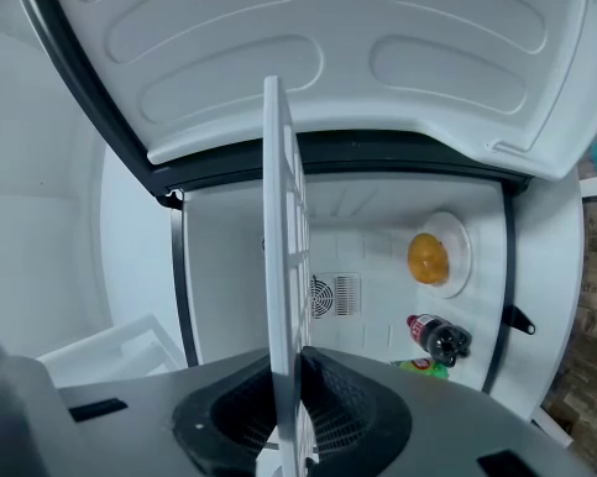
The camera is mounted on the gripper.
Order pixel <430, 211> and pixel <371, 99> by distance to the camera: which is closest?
pixel <371, 99>
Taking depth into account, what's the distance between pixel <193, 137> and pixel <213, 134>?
~1.9 centimeters
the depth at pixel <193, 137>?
~13.3 centimeters
